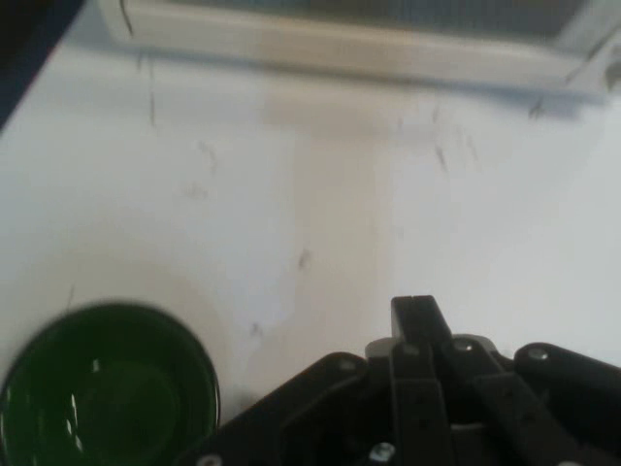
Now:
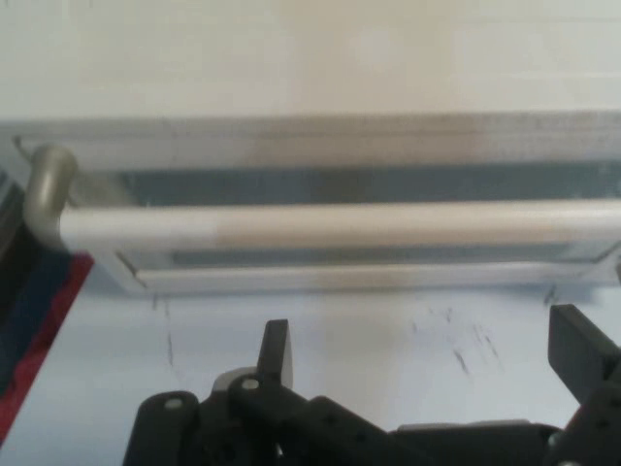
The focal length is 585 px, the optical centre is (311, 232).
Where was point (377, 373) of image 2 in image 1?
[359, 158]
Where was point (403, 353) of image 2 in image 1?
[385, 144]
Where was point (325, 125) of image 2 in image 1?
out of view
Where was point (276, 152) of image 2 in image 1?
out of view
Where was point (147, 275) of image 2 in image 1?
[136, 9]
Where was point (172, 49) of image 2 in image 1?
out of view
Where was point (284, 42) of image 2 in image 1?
out of view
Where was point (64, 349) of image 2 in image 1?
[42, 96]
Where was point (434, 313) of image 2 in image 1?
[421, 111]
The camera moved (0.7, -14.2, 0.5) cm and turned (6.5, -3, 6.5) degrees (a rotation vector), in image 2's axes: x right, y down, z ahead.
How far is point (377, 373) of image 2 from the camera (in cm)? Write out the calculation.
Same point in image 1: (359, 158)
Lens distortion: small
Without the rotation = (359, 158) rotated by (-6.5, 3, -6.5) degrees = (385, 218)
Parallax in y = 218 - 373 = -155 px
Pixels from centre = 218 - 232 = -14 px
Depth = (focal length × move down - pixels from centre × move ahead) / parallax = (585 × (-14.2) - (-14) × 0.5) / (-155) = (-8307 - (-7)) / (-155) = -8300 / (-155) = 53.5 cm
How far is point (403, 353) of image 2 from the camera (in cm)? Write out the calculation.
Same point in image 1: (385, 144)
Lens distortion: small
Without the rotation = (385, 144) rotated by (-6.5, 3, -6.5) degrees = (409, 201)
Parallax in y = 201 - 353 = -152 px
Pixels from centre = 201 - 232 = -31 px
Depth = (focal length × move down - pixels from centre × move ahead) / parallax = (585 × (-14.2) - (-31) × 0.5) / (-152) = (-8307 - (-15.5)) / (-152) = -8291.5 / (-152) = 54.5 cm
